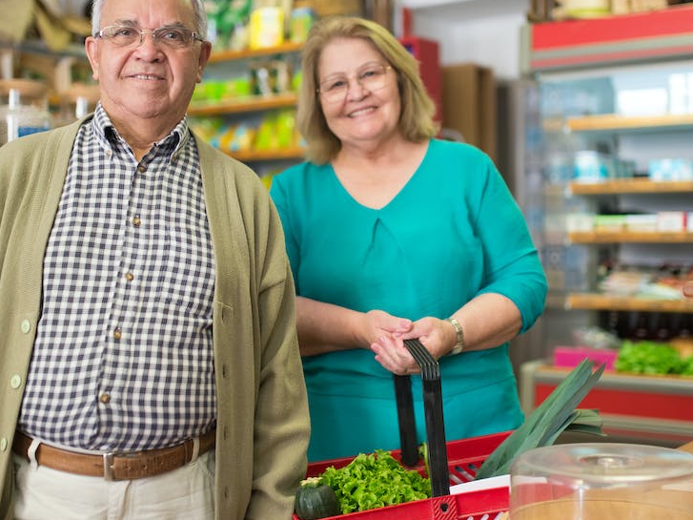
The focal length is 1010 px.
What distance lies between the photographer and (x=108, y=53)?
1908 mm

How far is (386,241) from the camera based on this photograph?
2547 mm

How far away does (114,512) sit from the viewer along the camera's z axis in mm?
1780

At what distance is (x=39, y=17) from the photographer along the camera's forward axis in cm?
758

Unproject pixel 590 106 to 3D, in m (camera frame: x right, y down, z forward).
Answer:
(1.36, -0.86, 5.58)

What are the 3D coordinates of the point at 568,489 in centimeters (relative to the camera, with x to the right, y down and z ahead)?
(33, 34, 147)

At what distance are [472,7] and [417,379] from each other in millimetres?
5220

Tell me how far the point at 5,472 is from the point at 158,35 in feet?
2.73

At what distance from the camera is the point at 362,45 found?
255 centimetres

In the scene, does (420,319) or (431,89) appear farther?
(431,89)

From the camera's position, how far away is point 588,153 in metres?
5.54

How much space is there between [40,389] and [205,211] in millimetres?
449

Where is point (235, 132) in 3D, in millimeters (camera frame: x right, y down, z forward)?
(-846, -980, 7793)

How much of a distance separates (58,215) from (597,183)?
4.04 metres

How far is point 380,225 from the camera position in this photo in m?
2.55

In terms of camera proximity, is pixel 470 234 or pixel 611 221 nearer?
pixel 470 234

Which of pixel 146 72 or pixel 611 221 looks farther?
pixel 611 221

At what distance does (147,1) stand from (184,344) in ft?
2.11

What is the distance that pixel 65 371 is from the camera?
1782mm

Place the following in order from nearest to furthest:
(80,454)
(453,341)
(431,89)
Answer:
(80,454)
(453,341)
(431,89)

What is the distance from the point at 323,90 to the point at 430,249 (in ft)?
1.62

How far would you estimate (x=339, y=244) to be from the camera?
2.57 meters

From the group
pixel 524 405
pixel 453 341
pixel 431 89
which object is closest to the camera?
pixel 453 341
